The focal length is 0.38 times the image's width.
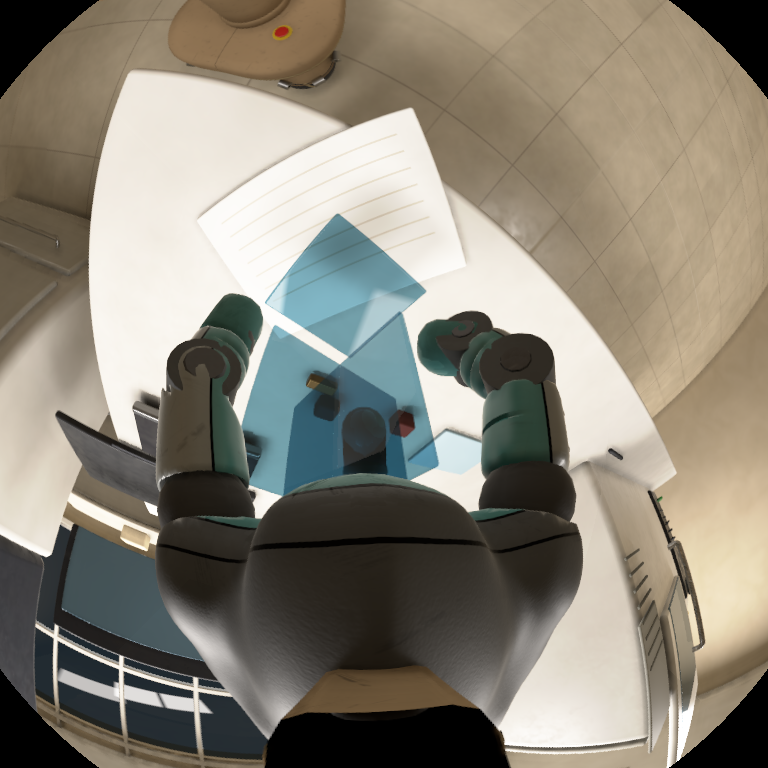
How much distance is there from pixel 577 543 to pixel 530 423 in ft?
0.100

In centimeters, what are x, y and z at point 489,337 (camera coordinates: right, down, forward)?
(3.4, -1.5, 8.8)

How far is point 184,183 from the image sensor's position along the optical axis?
16.2cm

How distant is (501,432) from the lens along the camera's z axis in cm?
6.6

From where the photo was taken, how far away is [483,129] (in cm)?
64.2

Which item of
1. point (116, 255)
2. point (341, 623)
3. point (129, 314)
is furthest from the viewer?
point (129, 314)

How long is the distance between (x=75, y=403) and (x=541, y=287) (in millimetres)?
1318

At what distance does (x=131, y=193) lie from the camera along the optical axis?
0.151 metres

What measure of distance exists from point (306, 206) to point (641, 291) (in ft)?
5.707

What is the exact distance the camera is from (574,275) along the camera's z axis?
1.031 metres

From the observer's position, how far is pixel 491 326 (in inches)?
3.60

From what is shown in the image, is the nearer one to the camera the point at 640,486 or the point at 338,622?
the point at 338,622

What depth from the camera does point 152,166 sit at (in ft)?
0.462

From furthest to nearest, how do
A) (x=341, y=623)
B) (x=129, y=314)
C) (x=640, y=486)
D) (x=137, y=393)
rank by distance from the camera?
(x=640, y=486) > (x=137, y=393) > (x=129, y=314) > (x=341, y=623)

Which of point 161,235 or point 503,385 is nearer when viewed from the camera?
point 503,385

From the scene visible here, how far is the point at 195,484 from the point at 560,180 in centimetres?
125.8

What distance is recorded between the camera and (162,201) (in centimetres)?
16.7

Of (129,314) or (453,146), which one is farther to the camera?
(453,146)

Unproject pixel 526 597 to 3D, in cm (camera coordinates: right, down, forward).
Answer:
(2.5, 3.8, 3.7)

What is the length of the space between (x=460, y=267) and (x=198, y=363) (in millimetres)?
235

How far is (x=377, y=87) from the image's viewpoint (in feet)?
1.780

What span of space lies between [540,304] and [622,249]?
1261 millimetres

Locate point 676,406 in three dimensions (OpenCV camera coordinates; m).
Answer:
(2.900, 0.223, 1.796)
